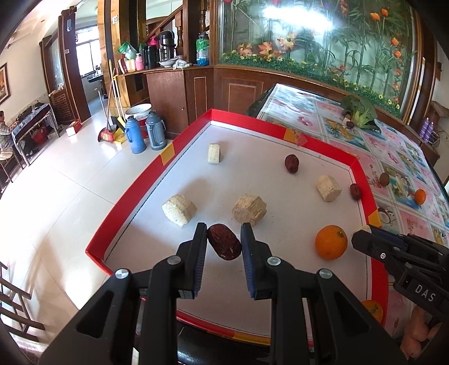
### If a divider were set up midway between the dark red date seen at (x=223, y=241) and the small orange seen at (x=331, y=240), which compartment would the dark red date end up in, from the camera's view: right or left?
(a) left
(b) right
a

### Turn this picture upside down. Is the small orange seen at (x=331, y=240) then on the left or right of the dark red date?
(a) right
(b) left
b

